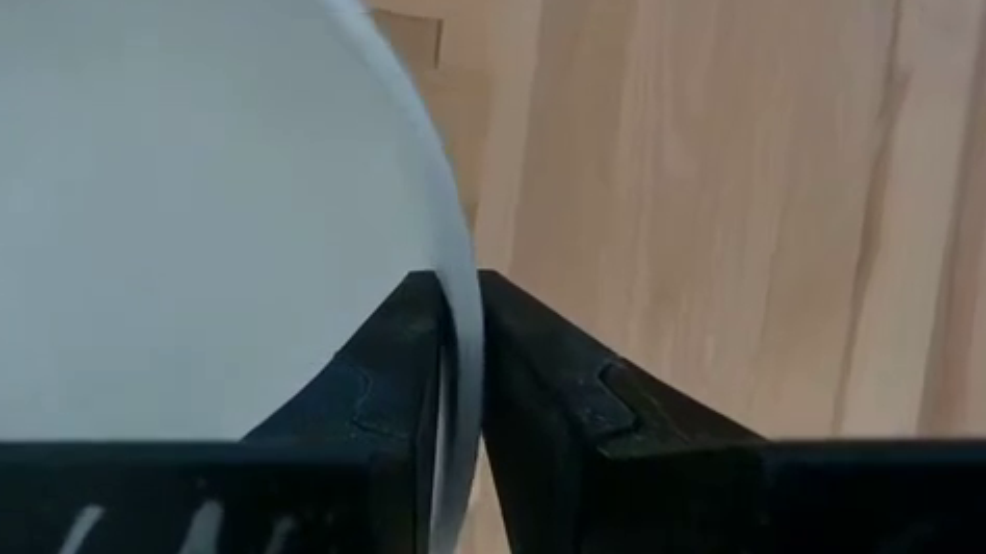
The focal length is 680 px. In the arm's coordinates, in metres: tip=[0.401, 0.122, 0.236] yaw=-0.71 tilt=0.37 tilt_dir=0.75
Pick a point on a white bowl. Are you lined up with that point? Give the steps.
White bowl: at (38, 169)
Where the gripper would land: (400, 240)
Error right in the picture ≈ -0.081 m
Error up in the picture ≈ 0.025 m
Picture right, in the arm's axes = (cos(yaw), sin(yaw)) = (cos(-0.71), sin(-0.71)) = (0.758, -0.652)
Picture up, in the arm's axes = (-sin(yaw), cos(yaw)) = (0.652, 0.758)
Move = error right × picture right + error up × picture up = -0.081 × (0.758, -0.652) + 0.025 × (0.652, 0.758) = (-0.045, 0.072) m
Goal = tip + move = (0.401, 0.122) + (-0.045, 0.072) = (0.356, 0.194) m
Distance to move = √((-0.045)² + 0.072²) = 0.085 m
Lined up (within 0.02 m)? 0.085 ≥ 0.02, so no
